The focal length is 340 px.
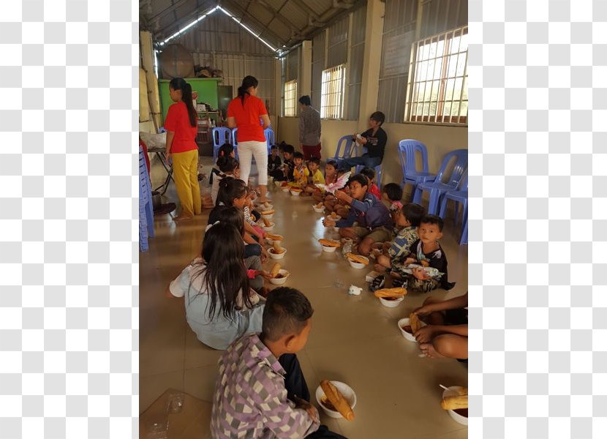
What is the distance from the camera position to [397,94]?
5.60 m

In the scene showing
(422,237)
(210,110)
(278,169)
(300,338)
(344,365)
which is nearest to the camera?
(300,338)

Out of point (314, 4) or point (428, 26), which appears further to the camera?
point (314, 4)

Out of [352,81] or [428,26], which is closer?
[428,26]

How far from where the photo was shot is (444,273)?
98.6 inches

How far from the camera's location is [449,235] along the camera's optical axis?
12.5ft

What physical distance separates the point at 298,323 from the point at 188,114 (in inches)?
132

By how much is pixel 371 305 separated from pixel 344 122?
570 cm

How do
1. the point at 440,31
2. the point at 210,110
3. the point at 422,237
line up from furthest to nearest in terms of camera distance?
the point at 210,110 → the point at 440,31 → the point at 422,237

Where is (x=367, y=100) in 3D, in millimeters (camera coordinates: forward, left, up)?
(6172, -1153, 2141)

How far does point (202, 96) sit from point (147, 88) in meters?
2.06

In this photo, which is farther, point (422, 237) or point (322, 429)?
point (422, 237)

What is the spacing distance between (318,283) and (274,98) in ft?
41.7

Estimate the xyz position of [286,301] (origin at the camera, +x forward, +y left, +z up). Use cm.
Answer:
(118, 6, -28)

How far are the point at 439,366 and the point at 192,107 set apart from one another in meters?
3.49

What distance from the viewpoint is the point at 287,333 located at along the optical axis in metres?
1.15

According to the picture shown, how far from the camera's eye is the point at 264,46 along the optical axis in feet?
45.2

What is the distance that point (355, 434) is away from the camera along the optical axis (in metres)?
1.39

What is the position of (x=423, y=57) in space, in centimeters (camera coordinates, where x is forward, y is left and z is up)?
(496, -173, 235)

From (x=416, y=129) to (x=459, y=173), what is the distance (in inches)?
49.5

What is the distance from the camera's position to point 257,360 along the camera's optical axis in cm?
111

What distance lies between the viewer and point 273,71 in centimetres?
1396

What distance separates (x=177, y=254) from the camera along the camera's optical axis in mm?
3129
